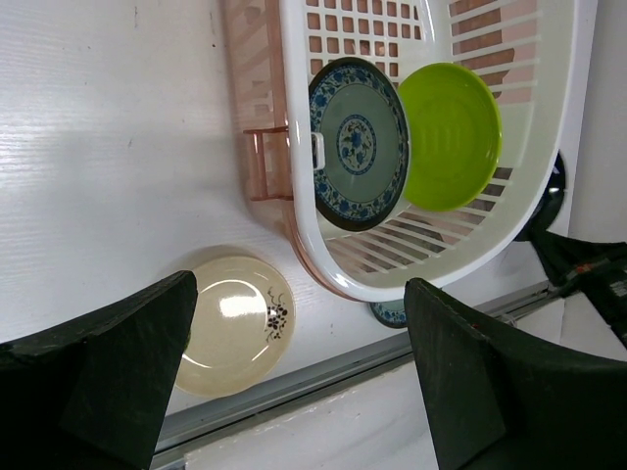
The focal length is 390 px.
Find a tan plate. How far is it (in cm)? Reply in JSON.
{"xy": [230, 323], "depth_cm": 40.8}
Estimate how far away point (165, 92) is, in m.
0.341
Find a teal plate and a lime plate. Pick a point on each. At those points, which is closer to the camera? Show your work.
Teal plate: at (358, 145), depth ≈ 32.9 cm
Lime plate: at (451, 135), depth ≈ 39.7 cm
Depths: 32.9 < 39.7
Closer: teal plate
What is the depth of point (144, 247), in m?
0.353
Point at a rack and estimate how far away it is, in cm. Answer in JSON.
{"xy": [549, 127], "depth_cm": 39.6}
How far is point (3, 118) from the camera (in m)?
0.285
